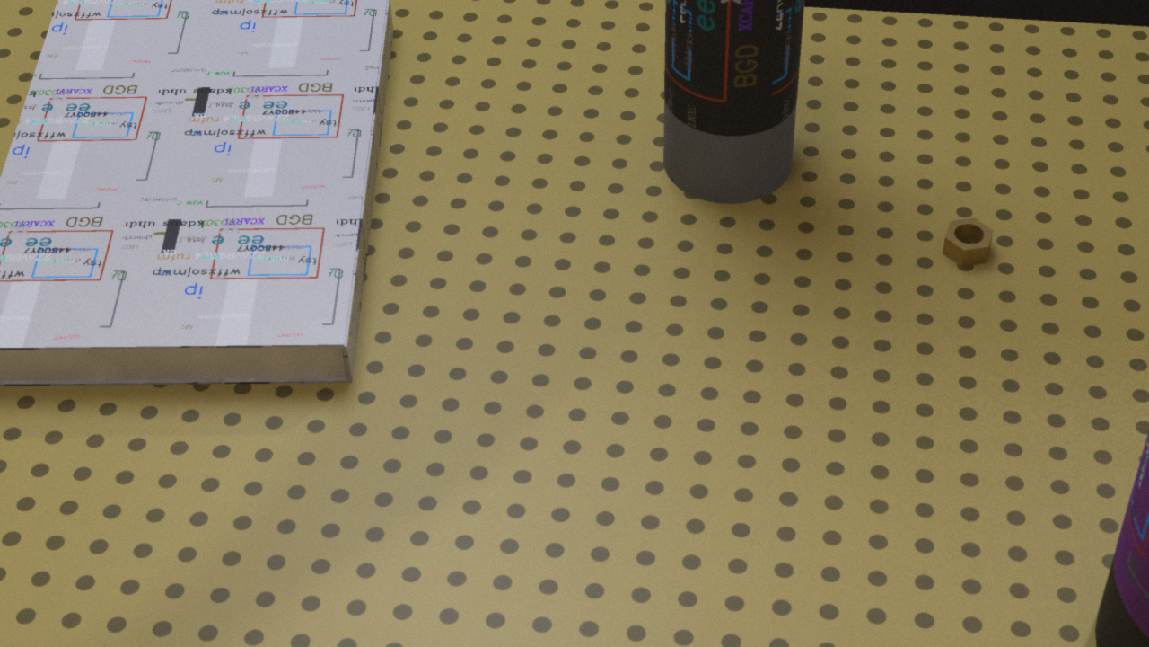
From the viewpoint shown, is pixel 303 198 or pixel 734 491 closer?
pixel 734 491

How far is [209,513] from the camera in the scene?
772mm

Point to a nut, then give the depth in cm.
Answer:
(969, 234), 87.0 cm

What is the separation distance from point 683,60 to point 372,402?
0.655 feet

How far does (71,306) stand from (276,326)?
8.9 centimetres

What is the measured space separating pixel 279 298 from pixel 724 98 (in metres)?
0.210

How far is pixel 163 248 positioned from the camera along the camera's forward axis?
2.780 feet

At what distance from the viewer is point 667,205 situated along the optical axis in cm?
89.5

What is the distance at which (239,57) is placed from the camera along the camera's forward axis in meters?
0.942

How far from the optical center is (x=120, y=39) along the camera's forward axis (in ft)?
3.129

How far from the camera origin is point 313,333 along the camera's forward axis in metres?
0.809

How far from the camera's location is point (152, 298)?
826 millimetres

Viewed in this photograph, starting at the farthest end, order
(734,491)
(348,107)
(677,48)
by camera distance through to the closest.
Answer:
1. (348,107)
2. (677,48)
3. (734,491)

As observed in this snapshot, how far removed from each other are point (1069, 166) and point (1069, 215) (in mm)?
34

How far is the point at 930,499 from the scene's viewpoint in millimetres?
770

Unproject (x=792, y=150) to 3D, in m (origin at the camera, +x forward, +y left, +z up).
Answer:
(0.900, -0.100, 0.079)

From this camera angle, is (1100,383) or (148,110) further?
(148,110)

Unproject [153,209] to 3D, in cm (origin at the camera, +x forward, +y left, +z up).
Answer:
(86.5, 18.6, 5.0)
